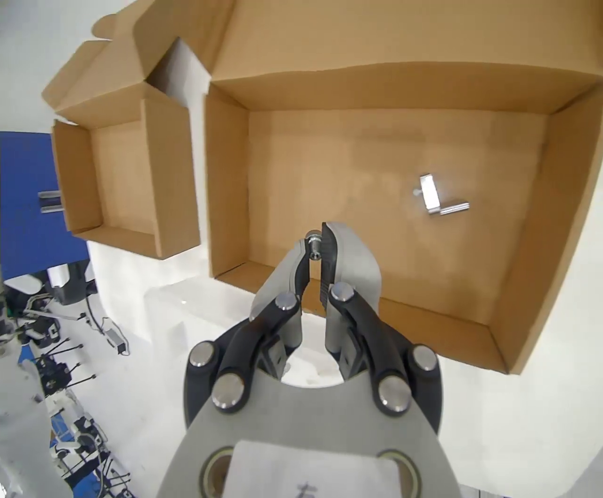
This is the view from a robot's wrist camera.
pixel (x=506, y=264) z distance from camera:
21 centimeters.
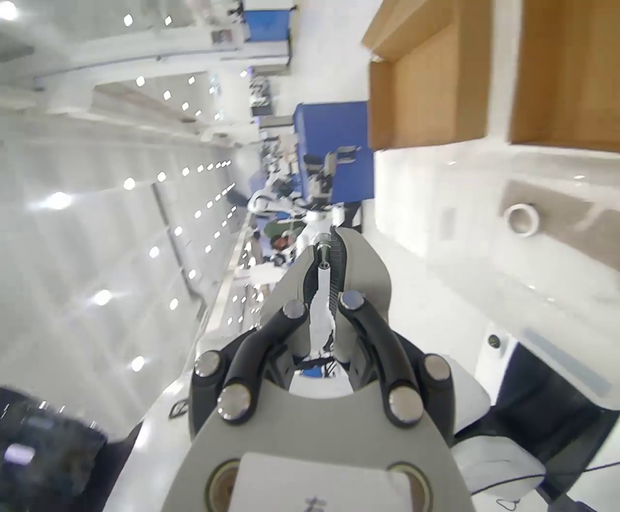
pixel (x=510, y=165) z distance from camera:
35 centimeters.
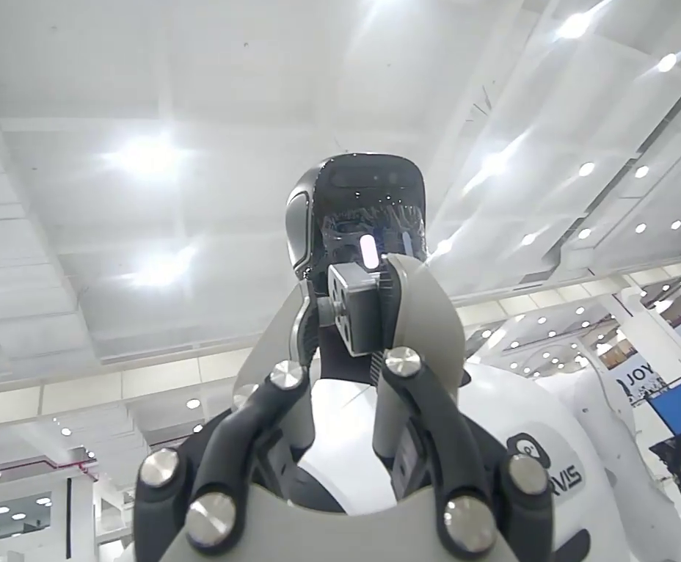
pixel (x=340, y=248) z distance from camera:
37 centimeters.
